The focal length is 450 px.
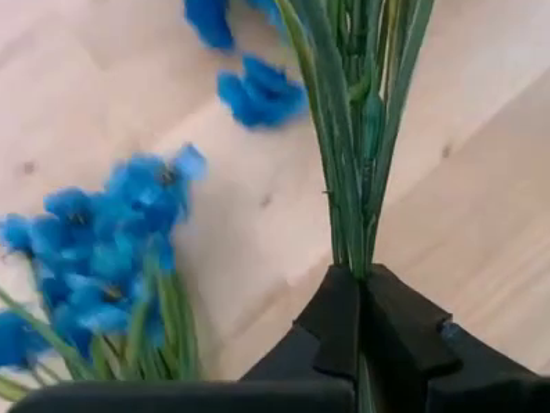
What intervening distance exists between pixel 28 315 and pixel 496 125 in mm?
224

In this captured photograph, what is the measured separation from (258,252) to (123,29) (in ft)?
0.44

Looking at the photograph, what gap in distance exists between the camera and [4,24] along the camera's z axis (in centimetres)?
24.8

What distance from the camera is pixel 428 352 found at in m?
0.06

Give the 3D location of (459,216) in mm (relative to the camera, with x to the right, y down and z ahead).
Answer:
(83, 5, 195)

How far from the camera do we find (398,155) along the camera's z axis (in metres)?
0.20

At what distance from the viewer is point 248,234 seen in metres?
0.21

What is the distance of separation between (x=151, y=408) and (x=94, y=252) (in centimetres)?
16.5

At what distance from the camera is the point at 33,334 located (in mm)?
201

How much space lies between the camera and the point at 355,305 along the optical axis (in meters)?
0.08

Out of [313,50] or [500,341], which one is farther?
[500,341]

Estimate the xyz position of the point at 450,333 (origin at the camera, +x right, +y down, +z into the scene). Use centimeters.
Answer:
(2.8, 2.0, 6.8)

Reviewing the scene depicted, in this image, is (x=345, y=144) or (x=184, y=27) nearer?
(x=345, y=144)

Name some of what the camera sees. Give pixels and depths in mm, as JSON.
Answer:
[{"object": "blue flower spray", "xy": [353, 112], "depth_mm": 103}]

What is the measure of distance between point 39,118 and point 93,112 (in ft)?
0.09

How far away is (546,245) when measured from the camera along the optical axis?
188mm

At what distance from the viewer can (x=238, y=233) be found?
0.21 meters

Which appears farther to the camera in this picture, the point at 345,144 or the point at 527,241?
the point at 527,241
